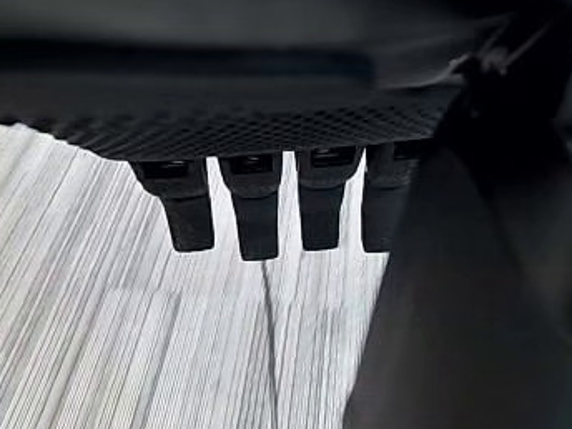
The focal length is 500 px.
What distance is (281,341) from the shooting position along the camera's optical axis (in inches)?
24.31

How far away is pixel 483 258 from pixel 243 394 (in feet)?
1.863

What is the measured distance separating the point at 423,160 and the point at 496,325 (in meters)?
0.026

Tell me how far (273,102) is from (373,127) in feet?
0.065

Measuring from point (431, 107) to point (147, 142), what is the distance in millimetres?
47

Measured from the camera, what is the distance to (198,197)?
14.0cm

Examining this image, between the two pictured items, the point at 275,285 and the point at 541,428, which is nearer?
the point at 541,428

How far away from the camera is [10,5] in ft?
0.172

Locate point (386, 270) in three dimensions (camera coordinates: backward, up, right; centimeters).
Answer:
(-8.3, -0.9, 1.6)

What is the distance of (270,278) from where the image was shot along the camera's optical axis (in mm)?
656

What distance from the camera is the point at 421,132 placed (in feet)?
0.263

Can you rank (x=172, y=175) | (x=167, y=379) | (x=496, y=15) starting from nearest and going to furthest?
(x=496, y=15) < (x=172, y=175) < (x=167, y=379)

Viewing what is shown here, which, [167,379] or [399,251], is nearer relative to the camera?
[399,251]

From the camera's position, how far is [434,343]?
7.0cm

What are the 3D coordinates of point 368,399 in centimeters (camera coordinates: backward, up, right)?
(-8.4, -3.0, 1.4)

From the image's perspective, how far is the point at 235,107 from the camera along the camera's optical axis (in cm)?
6.9

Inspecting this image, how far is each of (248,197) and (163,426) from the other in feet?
1.679

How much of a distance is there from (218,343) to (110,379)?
0.131 m

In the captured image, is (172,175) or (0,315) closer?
(172,175)

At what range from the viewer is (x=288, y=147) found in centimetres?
8.8

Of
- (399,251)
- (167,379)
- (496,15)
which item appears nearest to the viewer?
(496,15)

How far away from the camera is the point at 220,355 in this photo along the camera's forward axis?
612 millimetres

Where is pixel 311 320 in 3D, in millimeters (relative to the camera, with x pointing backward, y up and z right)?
(-630, -130, 32)
